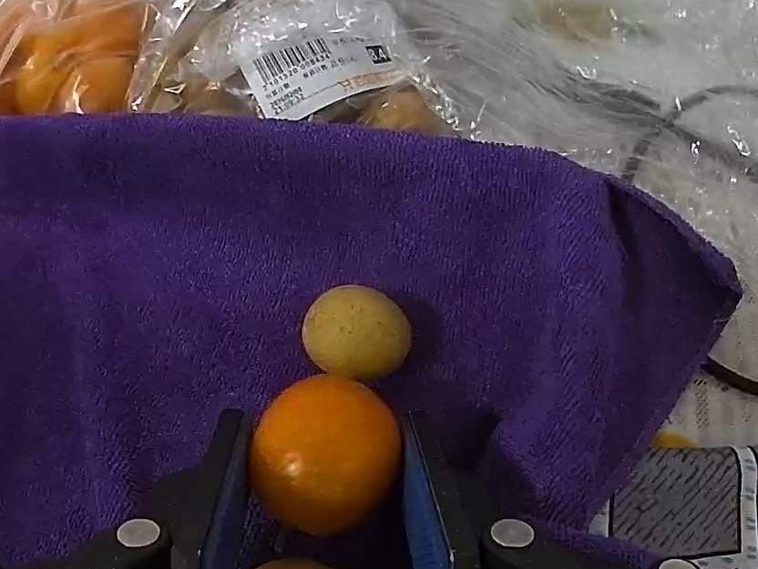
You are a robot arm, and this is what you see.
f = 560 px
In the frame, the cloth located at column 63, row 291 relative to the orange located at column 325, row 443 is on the left.
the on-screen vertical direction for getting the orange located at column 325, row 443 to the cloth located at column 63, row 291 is up
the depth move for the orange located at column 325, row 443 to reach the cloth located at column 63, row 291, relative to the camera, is farther
